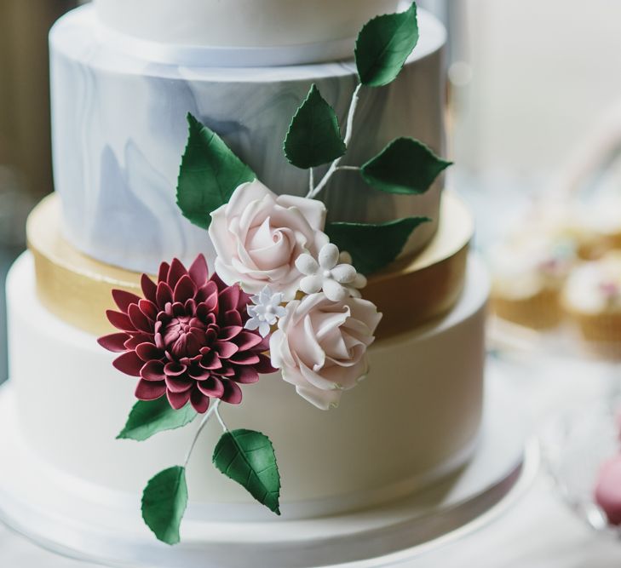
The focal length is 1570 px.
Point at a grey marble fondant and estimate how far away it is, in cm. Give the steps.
Position in the image: (241, 109)
Opposite edges: (54, 150), (442, 123)
Apparent size = √((442 − 54)² + (150 − 123)²) = 389 px
Actual size ≈ 19.3 cm
Depth = focal length × actual size / apparent size = 1570 × 19.3 / 389 = 77.9 cm
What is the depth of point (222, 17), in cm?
76.2
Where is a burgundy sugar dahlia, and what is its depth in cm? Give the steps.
Position in the image: (186, 338)
Opposite edges: (115, 301), (270, 372)
Apparent size = √((270 − 115)² + (372 − 301)²) = 170 px
Actual size ≈ 8.0 cm
Depth = focal length × actual size / apparent size = 1570 × 8.0 / 170 = 73.9 cm
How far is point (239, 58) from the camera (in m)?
0.77
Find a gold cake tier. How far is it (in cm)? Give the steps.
Position in the image: (384, 288)
Opposite edges: (37, 274), (462, 274)
Apparent size = 462 − 37 = 425 px
Actual size ≈ 22.1 cm
Depth = focal length × actual size / apparent size = 1570 × 22.1 / 425 = 81.6 cm
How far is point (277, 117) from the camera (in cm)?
75.6
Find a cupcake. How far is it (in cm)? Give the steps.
Position in the image: (531, 279)
Opposite edges: (518, 324), (543, 235)
Apparent size = √((543 − 518)² + (324 − 235)²) = 92 px
Actual size ≈ 7.3 cm
Depth = focal length × actual size / apparent size = 1570 × 7.3 / 92 = 124.6 cm
